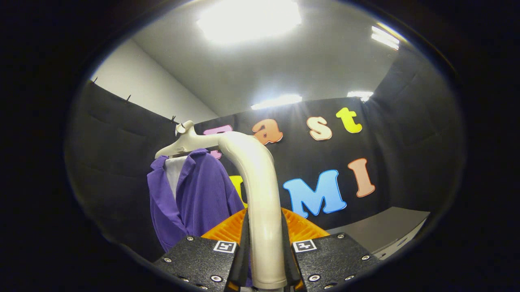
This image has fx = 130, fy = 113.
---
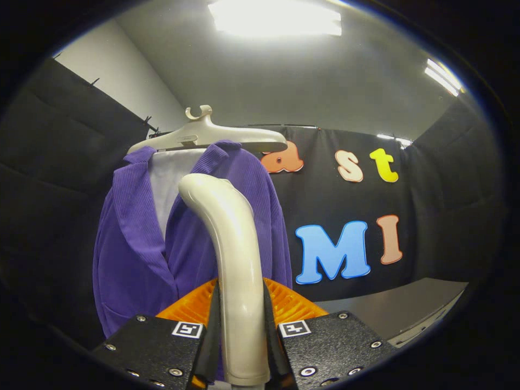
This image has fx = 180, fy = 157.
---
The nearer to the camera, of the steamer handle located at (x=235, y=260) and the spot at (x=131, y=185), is the steamer handle located at (x=235, y=260).
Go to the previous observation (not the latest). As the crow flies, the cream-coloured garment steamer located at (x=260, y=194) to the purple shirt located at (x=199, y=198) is 25.9 centimetres.
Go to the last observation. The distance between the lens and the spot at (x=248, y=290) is 9.9 centimetres.
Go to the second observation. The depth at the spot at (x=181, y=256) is 21.9 centimetres.
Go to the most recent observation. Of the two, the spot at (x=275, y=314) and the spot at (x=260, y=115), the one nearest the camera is the spot at (x=275, y=314).
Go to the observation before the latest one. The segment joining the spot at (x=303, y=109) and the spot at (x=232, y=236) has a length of 110.9 centimetres.
